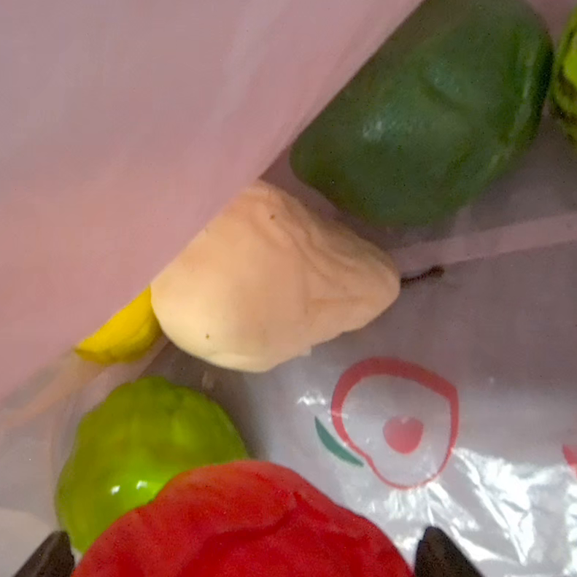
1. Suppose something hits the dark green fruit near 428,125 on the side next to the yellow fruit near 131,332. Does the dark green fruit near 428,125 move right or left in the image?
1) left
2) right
2)
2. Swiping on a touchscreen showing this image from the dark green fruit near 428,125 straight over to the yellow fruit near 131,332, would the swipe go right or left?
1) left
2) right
1)
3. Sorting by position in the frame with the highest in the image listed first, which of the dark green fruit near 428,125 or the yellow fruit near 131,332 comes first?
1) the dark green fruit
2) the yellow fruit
1)
